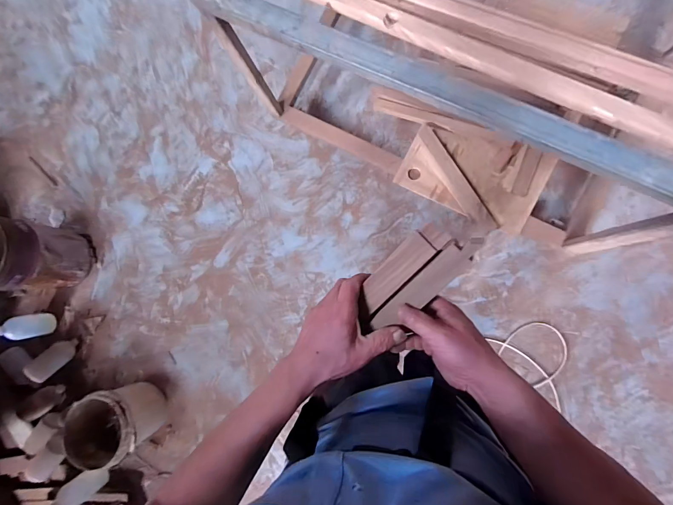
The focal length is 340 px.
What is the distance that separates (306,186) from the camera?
143.2cm

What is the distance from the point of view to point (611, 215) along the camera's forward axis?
1.23 metres

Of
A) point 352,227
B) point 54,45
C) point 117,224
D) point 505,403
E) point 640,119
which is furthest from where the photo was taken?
point 54,45

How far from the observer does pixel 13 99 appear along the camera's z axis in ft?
5.52

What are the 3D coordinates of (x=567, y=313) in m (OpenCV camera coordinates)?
(0.833, 0.219, 1.218)

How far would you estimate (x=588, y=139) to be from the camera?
613mm

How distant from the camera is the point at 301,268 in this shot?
139.2cm

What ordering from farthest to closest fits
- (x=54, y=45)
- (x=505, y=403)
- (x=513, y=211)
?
(x=54, y=45), (x=513, y=211), (x=505, y=403)

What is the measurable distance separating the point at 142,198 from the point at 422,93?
1328mm

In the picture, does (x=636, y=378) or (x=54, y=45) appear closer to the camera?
(x=636, y=378)

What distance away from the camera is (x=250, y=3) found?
2.424ft

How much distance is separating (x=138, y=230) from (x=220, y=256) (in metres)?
0.38

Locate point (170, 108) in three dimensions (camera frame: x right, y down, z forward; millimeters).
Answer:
(-772, -669, 1576)

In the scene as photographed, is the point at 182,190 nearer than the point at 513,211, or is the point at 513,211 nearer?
the point at 513,211

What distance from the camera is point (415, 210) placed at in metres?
1.34

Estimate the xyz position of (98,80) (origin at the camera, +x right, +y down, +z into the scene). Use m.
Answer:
(-1.153, -0.832, 1.636)

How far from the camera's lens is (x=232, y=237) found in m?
1.44

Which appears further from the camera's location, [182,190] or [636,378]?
[182,190]

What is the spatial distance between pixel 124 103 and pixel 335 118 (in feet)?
3.36

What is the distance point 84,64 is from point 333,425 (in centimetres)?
211.7

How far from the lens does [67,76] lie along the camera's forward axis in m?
1.71

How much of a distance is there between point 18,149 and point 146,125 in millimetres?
655

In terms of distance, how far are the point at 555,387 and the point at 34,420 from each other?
78.06 inches
